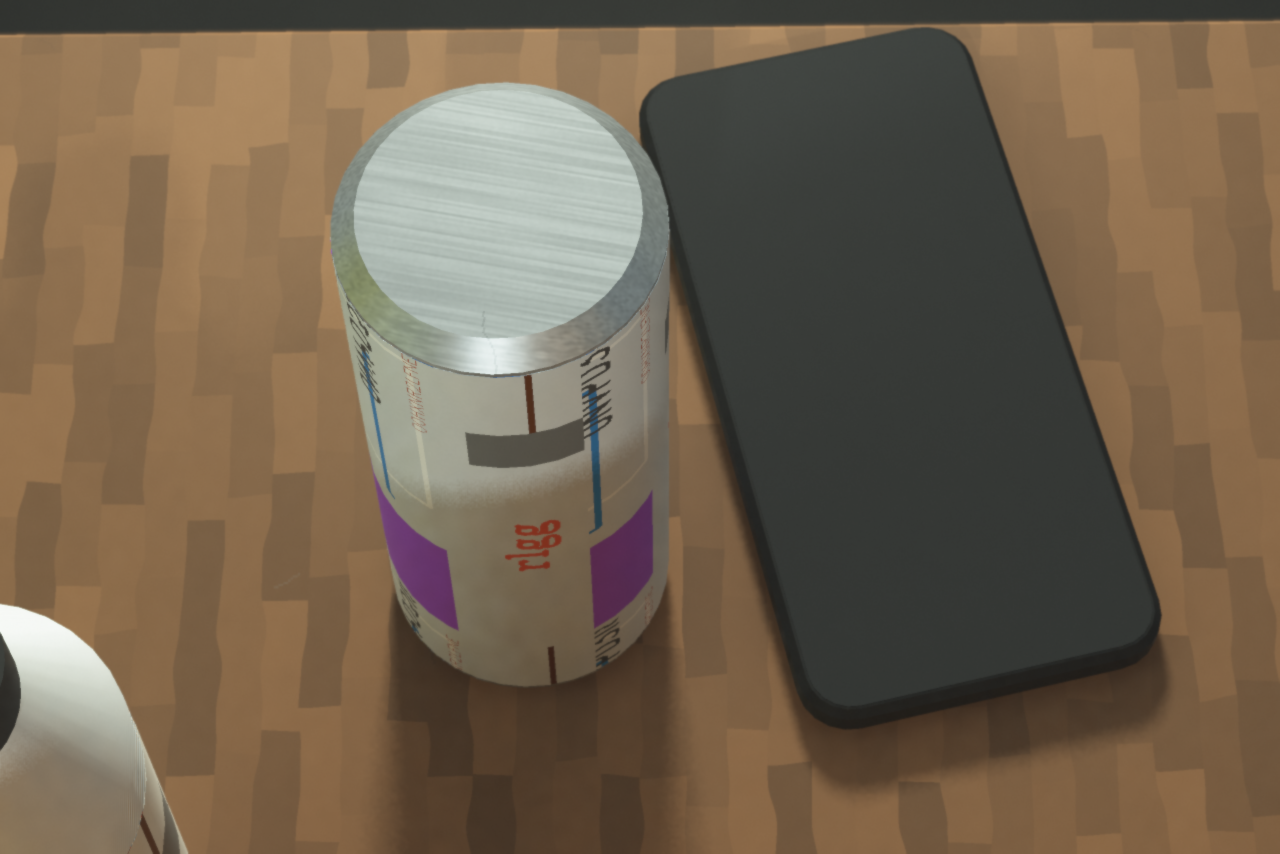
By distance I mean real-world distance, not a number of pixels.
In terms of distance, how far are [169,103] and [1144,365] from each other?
209 millimetres

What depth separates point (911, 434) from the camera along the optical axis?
607 millimetres

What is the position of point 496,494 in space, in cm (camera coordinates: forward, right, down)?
(51.4, -2.4, 1.1)

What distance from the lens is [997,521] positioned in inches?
23.56

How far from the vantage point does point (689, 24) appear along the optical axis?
5.656 feet

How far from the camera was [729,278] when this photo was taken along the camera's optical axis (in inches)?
24.54

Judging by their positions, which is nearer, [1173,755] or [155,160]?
[1173,755]

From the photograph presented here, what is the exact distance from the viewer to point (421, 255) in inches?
18.93

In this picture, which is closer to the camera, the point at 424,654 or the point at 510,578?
the point at 510,578

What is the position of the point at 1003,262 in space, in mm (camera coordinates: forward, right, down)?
(625, 73, -33)

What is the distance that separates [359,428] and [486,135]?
0.139 meters

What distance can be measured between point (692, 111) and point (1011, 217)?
0.069m

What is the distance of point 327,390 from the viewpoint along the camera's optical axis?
0.622 metres

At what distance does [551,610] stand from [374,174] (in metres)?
0.104

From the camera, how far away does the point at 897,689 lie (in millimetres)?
583

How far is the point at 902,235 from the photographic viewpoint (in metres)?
0.628

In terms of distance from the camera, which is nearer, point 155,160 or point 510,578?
point 510,578

